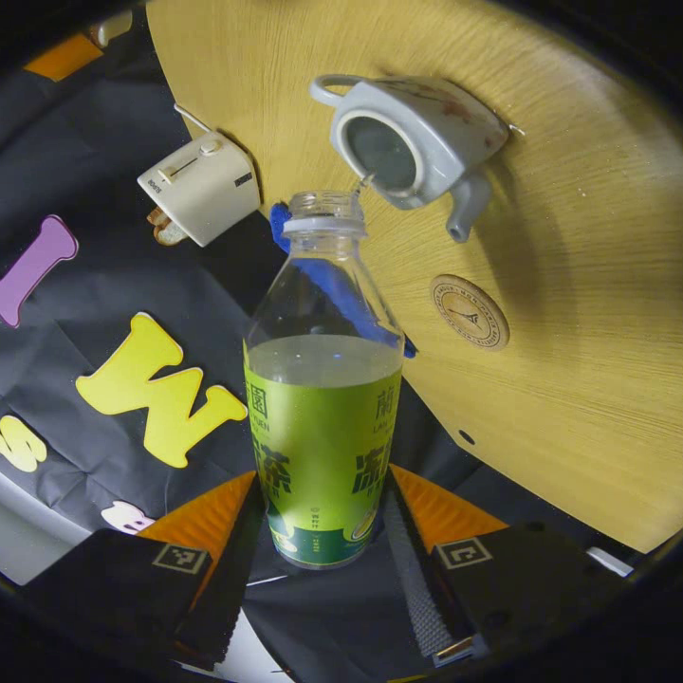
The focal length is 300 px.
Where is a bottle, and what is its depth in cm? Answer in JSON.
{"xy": [323, 333], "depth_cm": 8.8}
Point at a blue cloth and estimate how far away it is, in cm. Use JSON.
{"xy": [320, 271], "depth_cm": 9.4}
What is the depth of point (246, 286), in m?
0.57
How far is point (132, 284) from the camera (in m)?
0.54
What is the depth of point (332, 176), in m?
0.27
